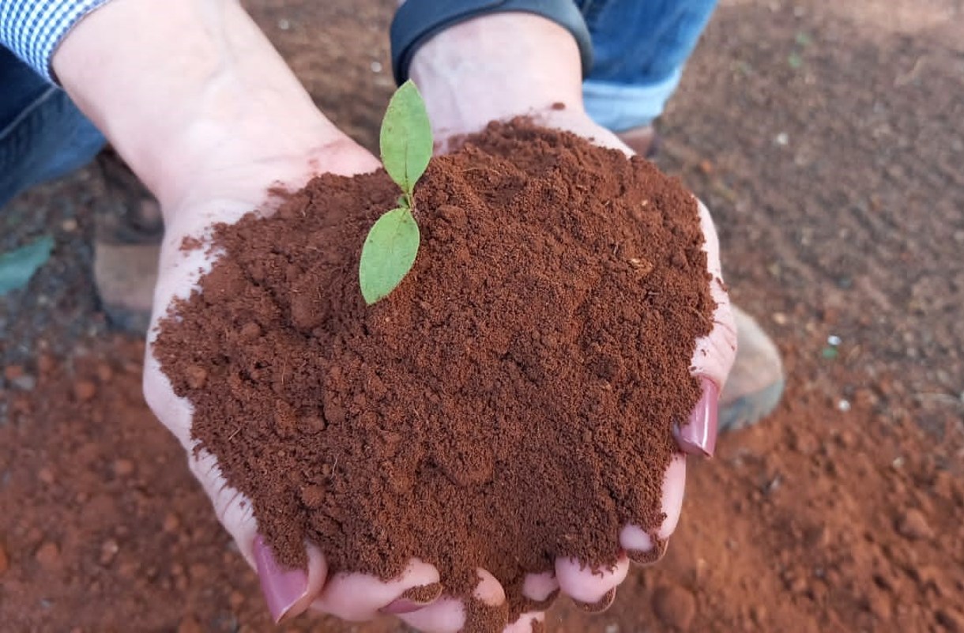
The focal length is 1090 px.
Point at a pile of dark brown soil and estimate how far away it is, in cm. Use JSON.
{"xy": [456, 363], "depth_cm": 37.0}
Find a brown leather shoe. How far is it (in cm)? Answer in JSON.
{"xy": [751, 342], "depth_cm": 55.8}
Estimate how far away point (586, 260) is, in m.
0.385
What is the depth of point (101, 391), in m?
0.543
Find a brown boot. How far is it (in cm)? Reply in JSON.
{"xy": [126, 246], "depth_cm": 59.2}
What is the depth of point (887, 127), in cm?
72.6
